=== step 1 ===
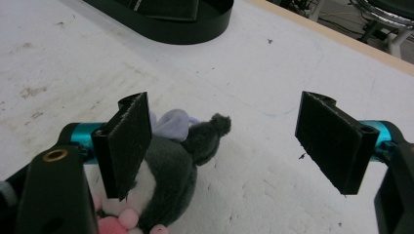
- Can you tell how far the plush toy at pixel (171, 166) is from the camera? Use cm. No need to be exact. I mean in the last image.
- 14 cm
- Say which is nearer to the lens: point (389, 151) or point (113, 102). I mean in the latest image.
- point (389, 151)
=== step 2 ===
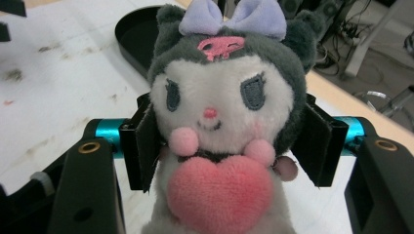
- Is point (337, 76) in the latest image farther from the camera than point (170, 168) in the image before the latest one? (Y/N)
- Y
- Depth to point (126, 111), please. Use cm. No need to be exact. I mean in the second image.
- 29 cm
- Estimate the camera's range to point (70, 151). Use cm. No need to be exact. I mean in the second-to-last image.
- 7 cm
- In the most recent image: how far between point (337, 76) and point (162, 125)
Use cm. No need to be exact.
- 159 cm
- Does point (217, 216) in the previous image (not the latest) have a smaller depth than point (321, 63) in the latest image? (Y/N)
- Y
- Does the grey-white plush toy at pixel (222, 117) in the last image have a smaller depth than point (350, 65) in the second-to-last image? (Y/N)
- Y
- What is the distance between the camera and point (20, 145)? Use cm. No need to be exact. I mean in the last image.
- 25 cm
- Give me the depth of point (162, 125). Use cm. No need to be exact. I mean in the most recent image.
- 9 cm
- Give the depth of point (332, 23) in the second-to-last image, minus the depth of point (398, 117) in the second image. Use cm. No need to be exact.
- 51 cm
